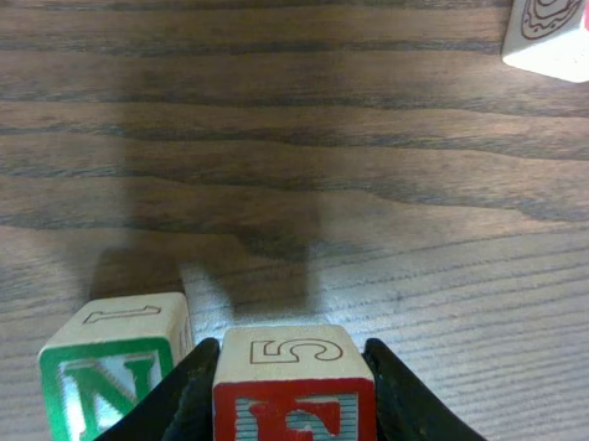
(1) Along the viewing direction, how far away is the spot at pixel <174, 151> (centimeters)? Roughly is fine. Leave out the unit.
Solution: 11
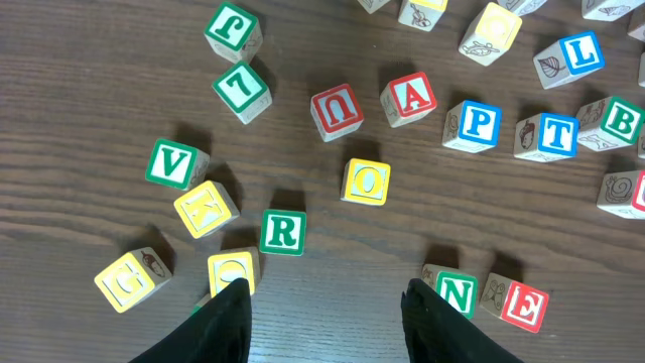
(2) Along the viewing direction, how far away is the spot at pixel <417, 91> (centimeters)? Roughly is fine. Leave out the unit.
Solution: 24
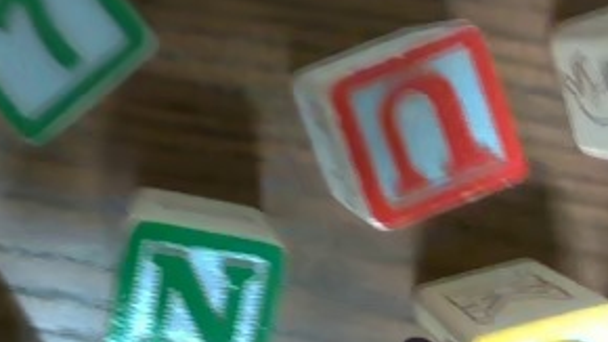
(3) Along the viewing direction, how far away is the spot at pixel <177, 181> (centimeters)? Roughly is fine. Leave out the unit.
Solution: 15
